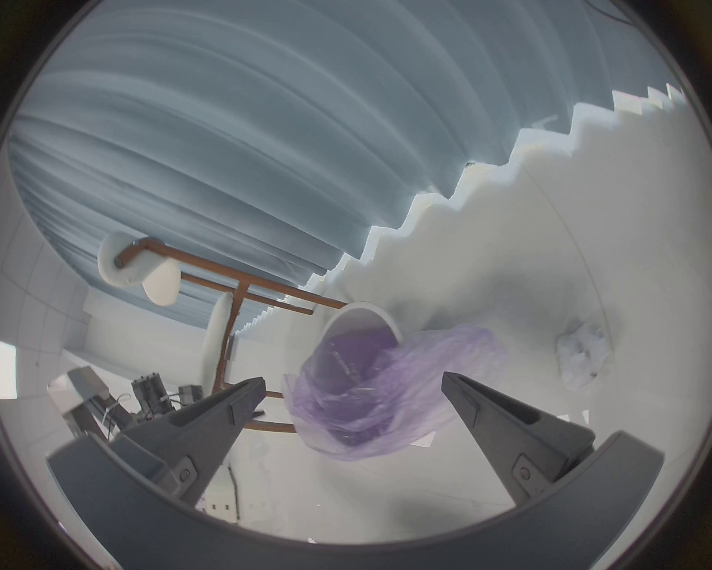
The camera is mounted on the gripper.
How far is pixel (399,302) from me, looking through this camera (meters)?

0.553 meters

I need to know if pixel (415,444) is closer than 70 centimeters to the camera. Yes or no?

Yes

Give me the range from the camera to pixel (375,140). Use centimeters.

41.5 centimeters

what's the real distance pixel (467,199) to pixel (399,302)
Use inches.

13.9 inches

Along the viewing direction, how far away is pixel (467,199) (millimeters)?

457 millimeters

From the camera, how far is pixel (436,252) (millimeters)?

499 millimeters

